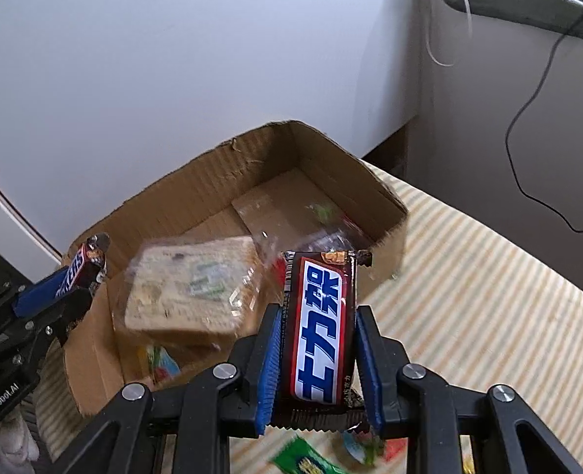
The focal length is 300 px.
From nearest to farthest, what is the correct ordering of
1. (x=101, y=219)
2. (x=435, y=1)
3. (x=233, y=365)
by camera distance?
(x=233, y=365)
(x=101, y=219)
(x=435, y=1)

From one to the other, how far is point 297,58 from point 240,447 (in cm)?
37.5

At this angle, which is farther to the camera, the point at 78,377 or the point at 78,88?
the point at 78,88

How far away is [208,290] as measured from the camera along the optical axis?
200 mm

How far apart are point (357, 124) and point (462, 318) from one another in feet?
1.151

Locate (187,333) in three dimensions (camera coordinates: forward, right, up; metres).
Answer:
(0.186, -0.070, -0.063)

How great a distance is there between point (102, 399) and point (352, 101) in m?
0.457

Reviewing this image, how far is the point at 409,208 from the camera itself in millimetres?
247

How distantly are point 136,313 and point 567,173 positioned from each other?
587mm

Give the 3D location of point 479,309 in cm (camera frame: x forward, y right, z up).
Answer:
(18.1, 13.2, -5.1)

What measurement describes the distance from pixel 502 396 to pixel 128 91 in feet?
0.993

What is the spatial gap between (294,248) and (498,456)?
0.210 m

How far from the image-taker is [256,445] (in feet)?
0.529

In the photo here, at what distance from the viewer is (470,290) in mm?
191

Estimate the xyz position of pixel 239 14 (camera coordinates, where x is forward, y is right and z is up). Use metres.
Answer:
(0.235, -0.055, 0.216)

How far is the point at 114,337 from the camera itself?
22.9 cm

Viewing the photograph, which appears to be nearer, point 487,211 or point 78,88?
point 78,88

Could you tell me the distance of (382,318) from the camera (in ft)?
0.647

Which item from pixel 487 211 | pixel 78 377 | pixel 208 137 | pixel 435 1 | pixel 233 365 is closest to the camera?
pixel 233 365

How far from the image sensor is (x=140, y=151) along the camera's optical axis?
25.3 centimetres

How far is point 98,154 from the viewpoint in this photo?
8.83 inches

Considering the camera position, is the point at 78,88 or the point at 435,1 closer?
the point at 78,88

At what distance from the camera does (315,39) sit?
30.6 cm
